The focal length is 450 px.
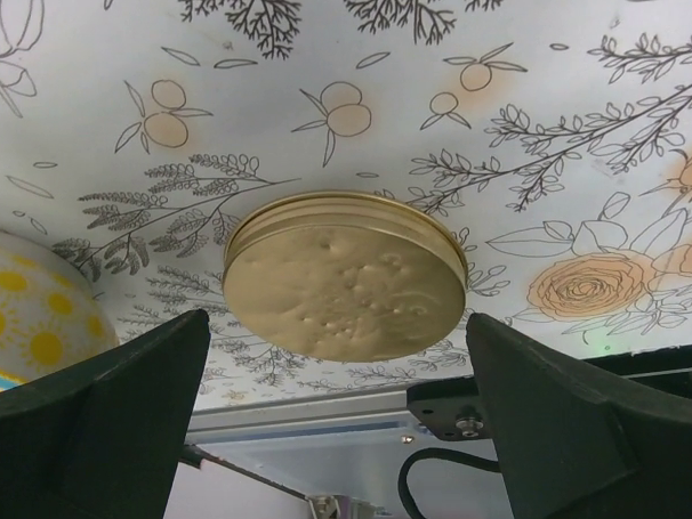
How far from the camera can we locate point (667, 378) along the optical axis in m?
0.192

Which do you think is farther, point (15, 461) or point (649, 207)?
point (649, 207)

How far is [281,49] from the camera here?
97 millimetres

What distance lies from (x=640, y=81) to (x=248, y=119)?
8.9 cm

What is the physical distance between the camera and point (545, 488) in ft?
0.303

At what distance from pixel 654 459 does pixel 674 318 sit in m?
0.132

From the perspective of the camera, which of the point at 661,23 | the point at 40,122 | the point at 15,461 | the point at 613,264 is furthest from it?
the point at 613,264

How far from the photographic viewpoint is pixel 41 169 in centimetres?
13.0

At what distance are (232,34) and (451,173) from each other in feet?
0.208

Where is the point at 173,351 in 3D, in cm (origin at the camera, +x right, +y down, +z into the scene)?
(-4.6, 2.4, 11.7)

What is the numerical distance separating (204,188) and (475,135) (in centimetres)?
7.7

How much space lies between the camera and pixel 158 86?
0.348ft

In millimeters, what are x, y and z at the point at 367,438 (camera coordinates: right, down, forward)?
(14, 123, 304)

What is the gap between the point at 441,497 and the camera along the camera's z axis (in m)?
0.443

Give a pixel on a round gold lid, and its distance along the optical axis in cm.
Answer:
(345, 280), 14.1 cm

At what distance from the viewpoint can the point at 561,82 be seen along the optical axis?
0.098 metres

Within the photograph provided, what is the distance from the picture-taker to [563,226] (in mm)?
132

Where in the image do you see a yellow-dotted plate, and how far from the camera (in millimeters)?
(21,319), 121 millimeters
